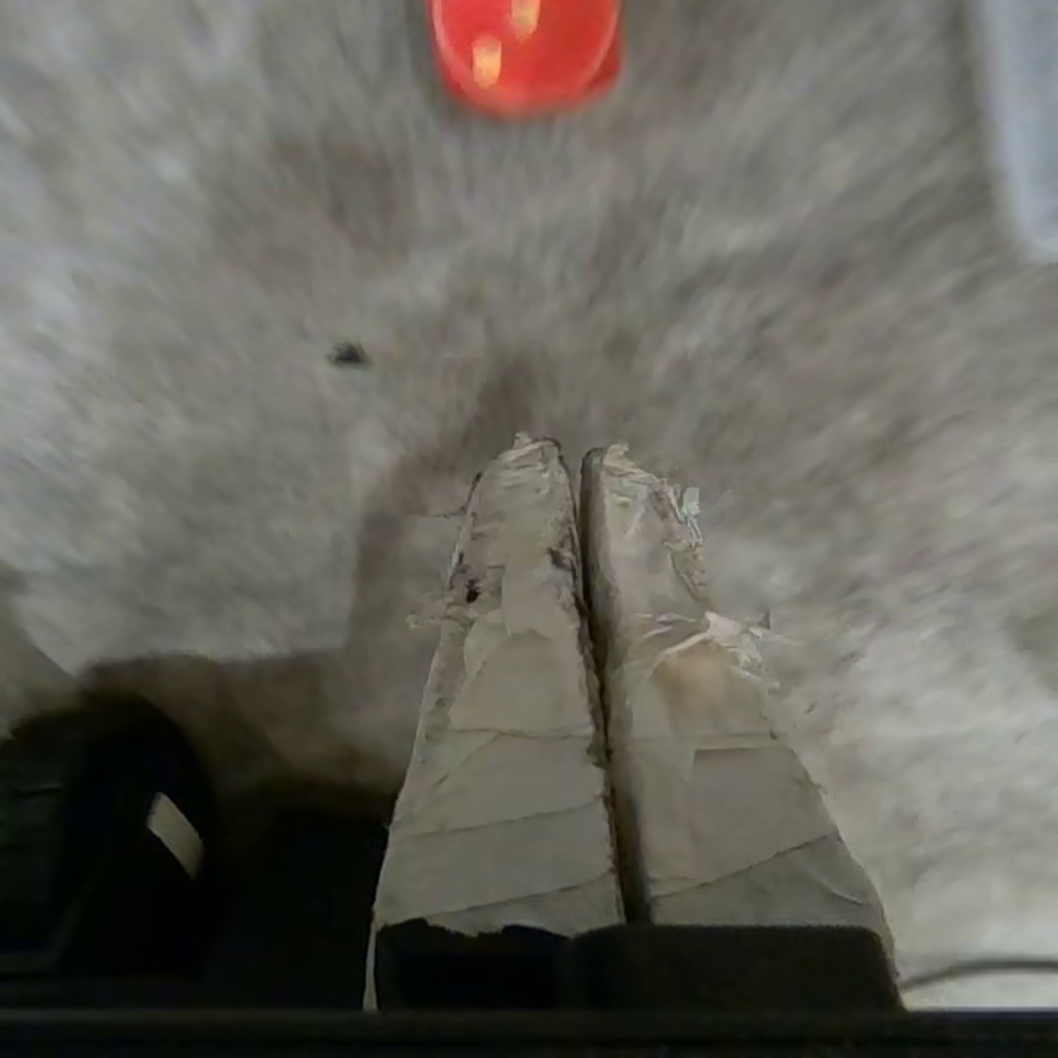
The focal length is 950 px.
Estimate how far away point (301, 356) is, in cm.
36.1
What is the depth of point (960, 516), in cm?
37.8
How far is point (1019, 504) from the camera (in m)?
0.372
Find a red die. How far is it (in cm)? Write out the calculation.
Position in the image: (526, 46)
Opposite edges: (437, 59), (620, 59)
Size in the image = 620 - 437 = 183 px
Actual size ≈ 4.8 cm
Depth = focal length · actual size / size in the image = 950 · 4.8 / 183 = 24.9 cm
